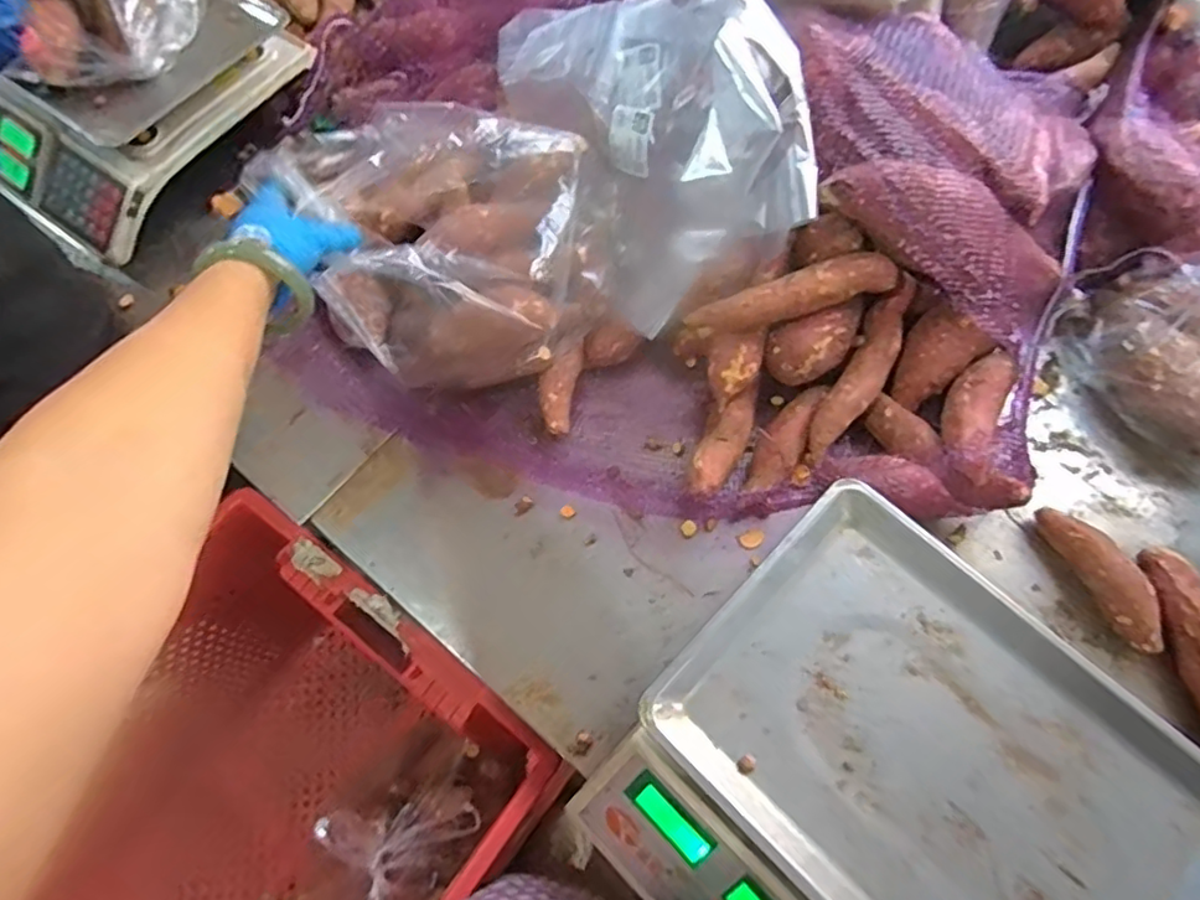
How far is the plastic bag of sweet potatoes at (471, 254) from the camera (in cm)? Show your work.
Opposite edges: (245, 188), (591, 188)
Physical size ≈ 31.6 cm
Size in the image = 591 - 245 = 346 px
Focal length ≈ 690 px
Depth = focal length * physical size / size in the image = 690 * 31.6 / 346 = 63.0 cm
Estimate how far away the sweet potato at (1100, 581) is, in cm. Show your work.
Opposite edges: (1047, 507), (1160, 653)
Physical size ≈ 15.3 cm
Size in the image = sqrt((1160 - 1047)^2 + (653 - 507)^2) = 185 px
Depth = focal length * physical size / size in the image = 690 * 15.3 / 185 = 57.1 cm
